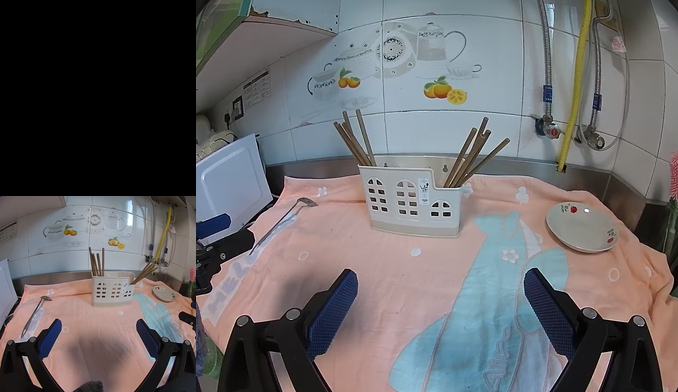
<question>At what distance from the camera does point 516,94 appear?</question>
<answer>41.9 centimeters</answer>
<question>Do you think the yellow corrugated hose at 576,85 or point 518,152 is closer to the camera?</question>
<answer>the yellow corrugated hose at 576,85</answer>
<question>Estimate the camera's range to the glossy white tiled wall at 496,104.</question>
<answer>43.7 centimeters</answer>
<question>What's the depth to point 461,276?</question>
<answer>31.5 centimeters</answer>
<question>Depth difference? point 417,129 vs. point 455,334.</question>
<answer>26.4 centimeters</answer>
<question>Which sits in front relative to the camera, point 406,268 or point 482,235?</question>
<answer>point 406,268</answer>
<question>distance from the glossy white tiled wall at 496,104 to the yellow corrugated hose at 576,85?</question>
<answer>20.6 centimeters</answer>
